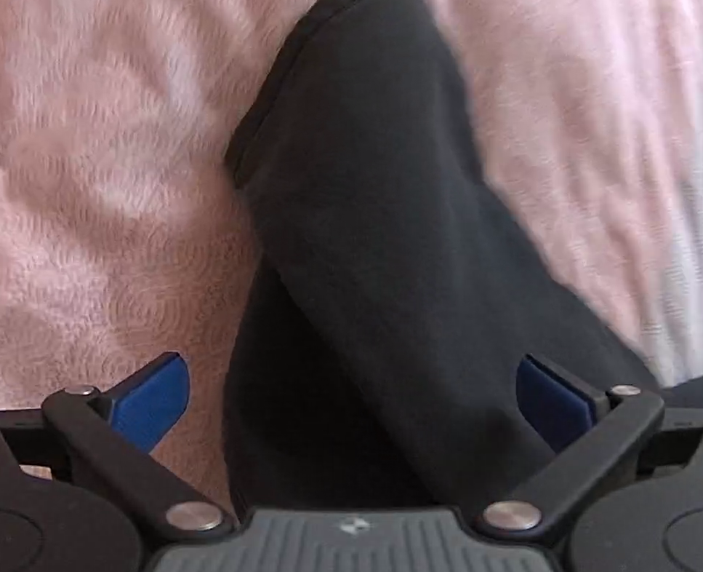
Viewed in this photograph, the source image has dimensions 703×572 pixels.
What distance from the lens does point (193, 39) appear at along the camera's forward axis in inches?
6.93

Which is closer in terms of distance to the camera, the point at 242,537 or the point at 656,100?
the point at 242,537

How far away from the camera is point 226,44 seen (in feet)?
0.60

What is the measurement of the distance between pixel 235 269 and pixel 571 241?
167mm

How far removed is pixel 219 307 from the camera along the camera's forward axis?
0.18 metres

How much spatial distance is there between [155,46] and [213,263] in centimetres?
8.2

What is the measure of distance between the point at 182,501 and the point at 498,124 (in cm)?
20.8

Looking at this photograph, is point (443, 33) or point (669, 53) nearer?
point (443, 33)

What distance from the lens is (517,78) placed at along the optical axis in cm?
22.6

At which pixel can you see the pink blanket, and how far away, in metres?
[7,60], 0.144 metres

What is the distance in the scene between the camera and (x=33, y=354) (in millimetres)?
159

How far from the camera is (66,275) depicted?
0.17 m

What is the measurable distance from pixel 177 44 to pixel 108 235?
73 millimetres

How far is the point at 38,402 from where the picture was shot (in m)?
0.16

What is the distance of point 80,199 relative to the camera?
0.17 metres

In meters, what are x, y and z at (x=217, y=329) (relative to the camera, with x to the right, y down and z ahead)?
(-0.047, 0.016, 0.184)

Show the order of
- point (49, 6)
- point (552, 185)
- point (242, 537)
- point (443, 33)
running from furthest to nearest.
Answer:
point (552, 185), point (443, 33), point (49, 6), point (242, 537)

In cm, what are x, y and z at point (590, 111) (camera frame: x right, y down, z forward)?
(12.3, -8.7, 24.6)
